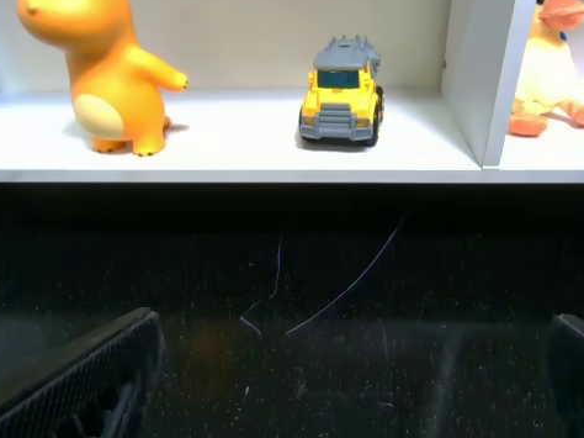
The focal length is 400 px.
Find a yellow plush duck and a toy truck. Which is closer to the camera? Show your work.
Yellow plush duck: pixel (547, 79), depth ≈ 34.1 cm
Toy truck: pixel (341, 111), depth ≈ 30.4 cm
Compare the depths: 30.4 < 34.1
Closer to the camera: toy truck
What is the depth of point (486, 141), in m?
0.298
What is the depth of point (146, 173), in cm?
31.2
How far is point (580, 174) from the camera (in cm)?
30.5
